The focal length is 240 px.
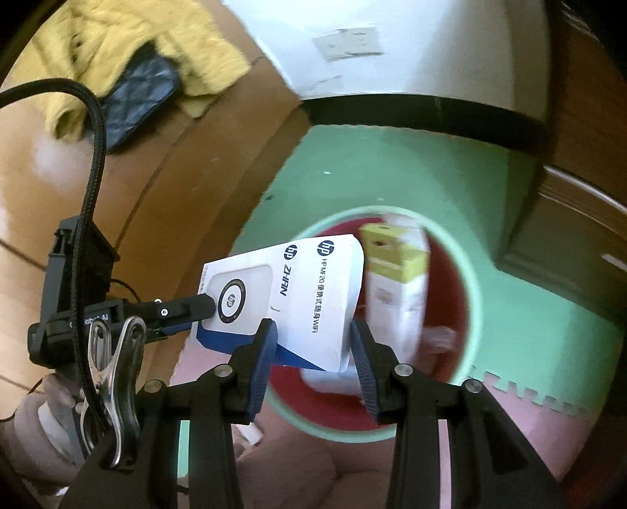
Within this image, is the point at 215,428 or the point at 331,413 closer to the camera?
the point at 215,428

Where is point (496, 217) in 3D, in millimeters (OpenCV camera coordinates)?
(378, -94, 386)

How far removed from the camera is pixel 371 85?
0.507 m

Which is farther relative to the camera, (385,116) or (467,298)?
(385,116)

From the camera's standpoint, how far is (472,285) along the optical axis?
0.160 meters

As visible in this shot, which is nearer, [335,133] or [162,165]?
[162,165]

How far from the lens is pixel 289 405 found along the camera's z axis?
22.5cm

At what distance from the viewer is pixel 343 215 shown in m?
0.260

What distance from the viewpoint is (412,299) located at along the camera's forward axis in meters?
0.203

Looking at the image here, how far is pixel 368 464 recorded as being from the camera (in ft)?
1.073

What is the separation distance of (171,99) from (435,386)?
54.8 centimetres

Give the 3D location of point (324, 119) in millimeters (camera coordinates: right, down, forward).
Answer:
(41, -505, 739)

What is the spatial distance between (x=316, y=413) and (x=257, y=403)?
0.181 metres

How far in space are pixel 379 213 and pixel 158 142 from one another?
513 millimetres

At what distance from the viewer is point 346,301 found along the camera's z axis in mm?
126

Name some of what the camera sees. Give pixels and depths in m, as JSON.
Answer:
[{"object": "yellow-topped carton", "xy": [396, 270], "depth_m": 0.194}]

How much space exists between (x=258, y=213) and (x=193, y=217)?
21.5 centimetres

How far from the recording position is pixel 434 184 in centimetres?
48.4
